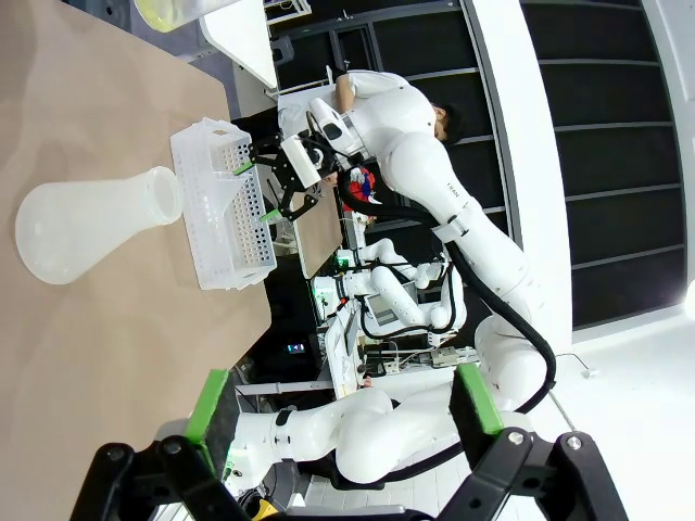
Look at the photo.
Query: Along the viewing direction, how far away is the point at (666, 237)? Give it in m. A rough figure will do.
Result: 3.9
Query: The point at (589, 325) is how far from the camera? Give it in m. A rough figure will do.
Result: 4.4
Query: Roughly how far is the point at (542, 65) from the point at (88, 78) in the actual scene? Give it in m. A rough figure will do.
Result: 4.7
